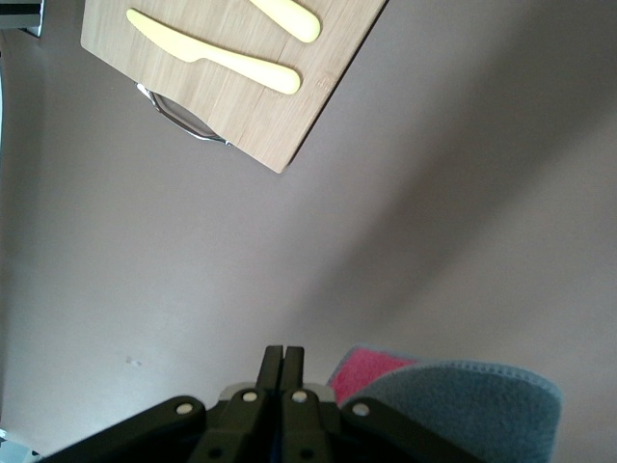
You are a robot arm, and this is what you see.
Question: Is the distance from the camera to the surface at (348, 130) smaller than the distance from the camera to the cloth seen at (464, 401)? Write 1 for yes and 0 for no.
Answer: 0

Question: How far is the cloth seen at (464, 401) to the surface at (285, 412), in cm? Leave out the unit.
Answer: 6.6

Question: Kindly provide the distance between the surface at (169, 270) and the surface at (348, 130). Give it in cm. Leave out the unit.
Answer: 31.8

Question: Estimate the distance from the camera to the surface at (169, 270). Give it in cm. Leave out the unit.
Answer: 51.7

